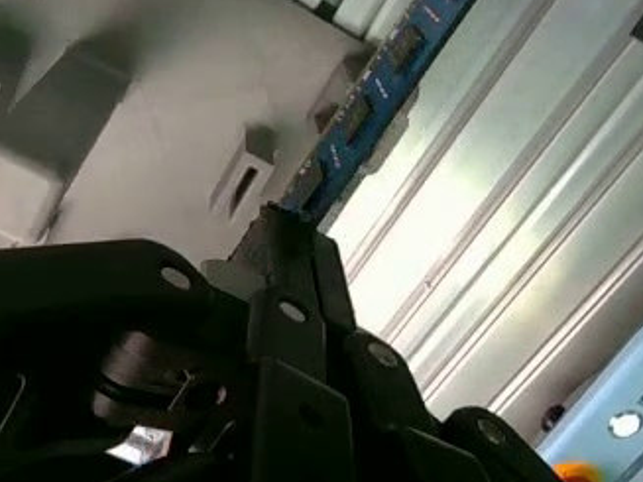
Range to pixel (x=408, y=298)?
about 41.5 cm
please estimate depth for pixel (x=46, y=128)
about 24.6 cm
Tell me the distance from the viewpoint to pixel (x=451, y=183).
about 38.8 cm
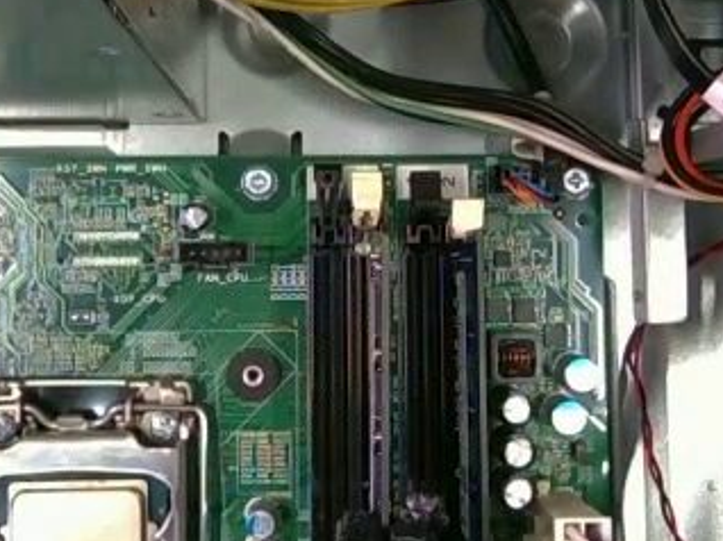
Range to pixel (x=437, y=471)?
about 19.9 cm
please estimate depth for pixel (x=464, y=473)
about 19.4 cm
Tell me the distance from the viewpoint to pixel (x=585, y=23).
about 22.1 cm
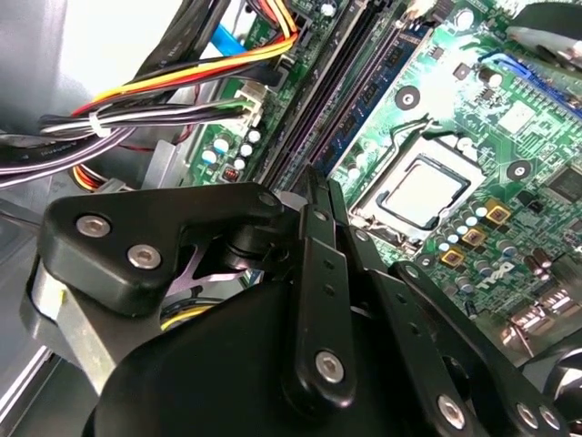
Range to pixel (x=347, y=388)?
about 6.4 cm
please estimate depth for pixel (x=429, y=386)
about 7.1 cm
Tell me the distance from the viewpoint to pixel (x=326, y=183).
about 16.7 cm
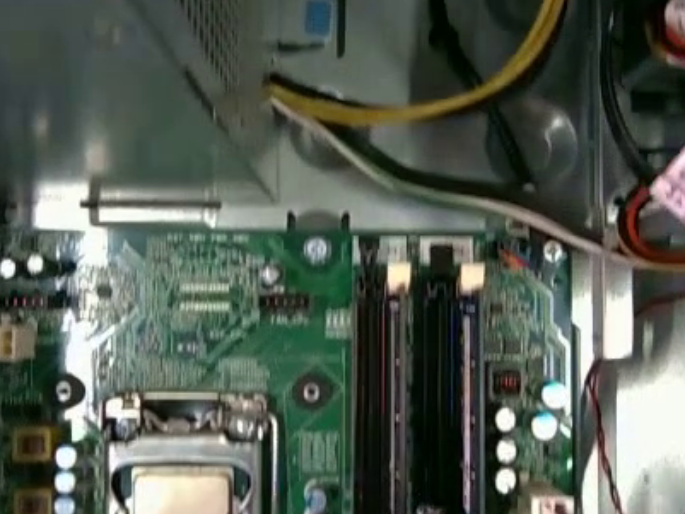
Range to pixel (x=648, y=142)?
about 21.9 cm
please estimate depth for pixel (x=262, y=485)
about 20.2 cm
Tell me the distance from the viewpoint to pixel (x=456, y=81).
about 22.6 cm
